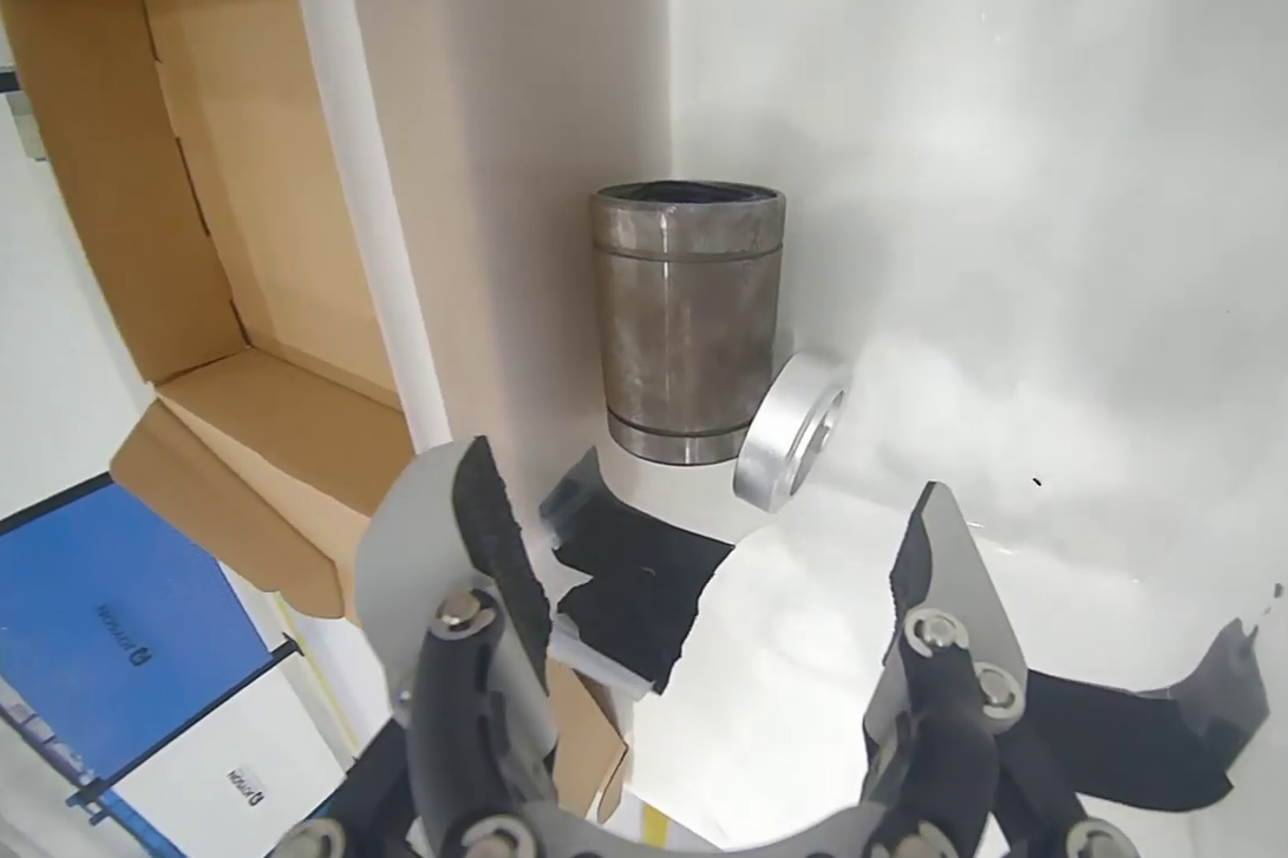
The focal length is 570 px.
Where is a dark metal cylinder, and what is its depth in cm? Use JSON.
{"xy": [686, 256], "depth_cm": 13.2}
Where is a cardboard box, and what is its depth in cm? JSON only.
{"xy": [156, 31], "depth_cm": 25.6}
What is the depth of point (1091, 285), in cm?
13.7
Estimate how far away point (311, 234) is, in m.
0.28
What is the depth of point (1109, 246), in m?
0.13
